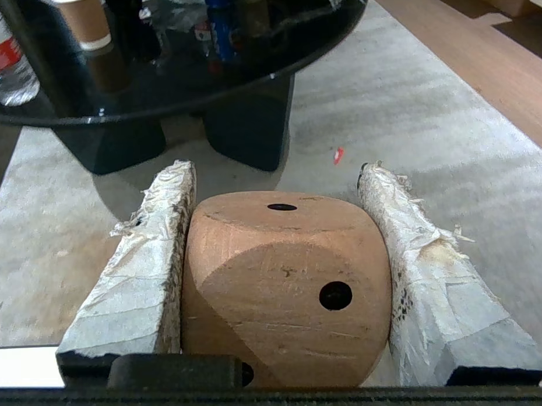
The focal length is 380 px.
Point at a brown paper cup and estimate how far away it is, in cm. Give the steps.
Position in the image: (83, 20)
Opposite edges: (66, 22), (103, 12)
Span in pixels = sqrt((103 - 66)^2 + (22 - 12)^2) = 38 px
True span ≈ 6.8 cm
Depth = focal length * true span / span in pixels = 380 * 6.8 / 38 = 68.0 cm
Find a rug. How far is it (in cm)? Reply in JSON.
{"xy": [386, 105], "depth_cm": 119.3}
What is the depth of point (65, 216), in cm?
102.5
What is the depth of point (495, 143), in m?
1.034
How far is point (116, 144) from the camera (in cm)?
104.4
